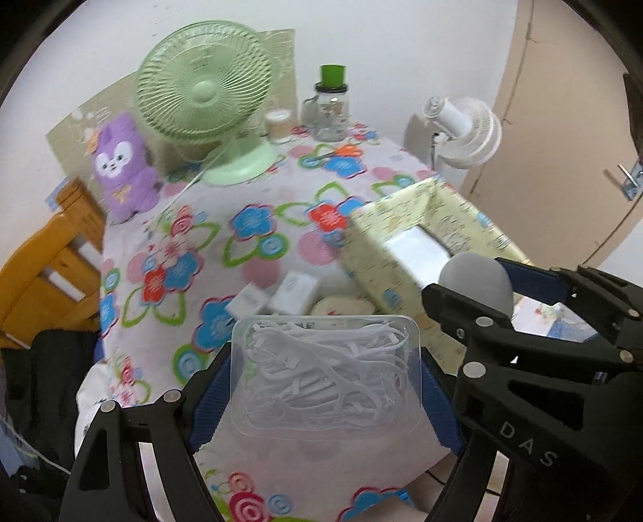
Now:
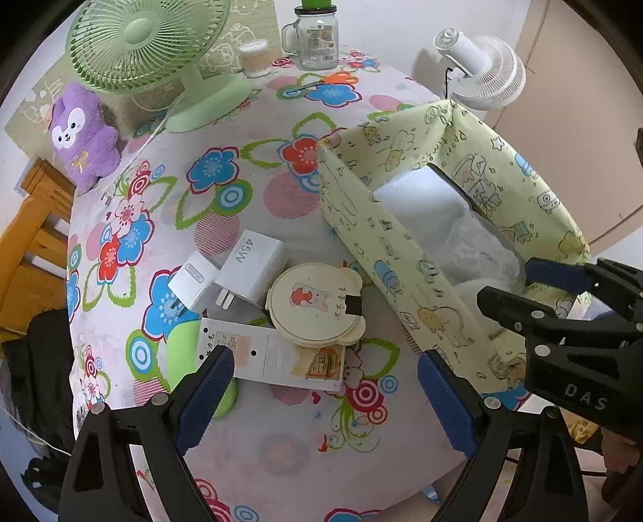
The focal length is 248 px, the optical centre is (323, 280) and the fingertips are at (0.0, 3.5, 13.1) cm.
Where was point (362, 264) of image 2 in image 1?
[374, 294]
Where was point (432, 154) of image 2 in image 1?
[420, 217]
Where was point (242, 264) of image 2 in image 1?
[290, 294]
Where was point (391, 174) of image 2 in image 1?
[391, 233]
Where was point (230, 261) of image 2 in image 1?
[279, 292]
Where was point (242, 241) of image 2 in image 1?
[288, 278]
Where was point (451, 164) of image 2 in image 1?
[433, 223]
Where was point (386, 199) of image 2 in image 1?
[391, 250]
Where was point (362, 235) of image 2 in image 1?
[376, 274]
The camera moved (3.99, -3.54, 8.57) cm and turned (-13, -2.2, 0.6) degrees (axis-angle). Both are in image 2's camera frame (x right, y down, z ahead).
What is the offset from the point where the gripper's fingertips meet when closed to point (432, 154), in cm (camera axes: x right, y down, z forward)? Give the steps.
Match in image 1: (420, 217)
Lens distortion: too large to triangulate
Depth: about 22.1 cm
Right of the camera: about 11.6 cm
Down from the camera: about -13.5 cm
From the fingertips = (right, down, depth) - fingertips = (11.6, -13.5, 22.1) - (0.0, 3.5, 13.1) = (11.6, -17.0, 9.0) cm
Between the fingers? no
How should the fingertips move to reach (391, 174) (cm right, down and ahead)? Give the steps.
Match in image 1: (391, 233)
Lens distortion: too large to triangulate
Depth: about 21.4 cm
Right of the camera: about 6.4 cm
Down from the camera: about -10.1 cm
From the fingertips = (right, down, depth) - fingertips = (6.4, -10.1, 21.4) - (0.0, 3.5, 13.1) = (6.4, -13.6, 8.3) cm
Between the fingers? no
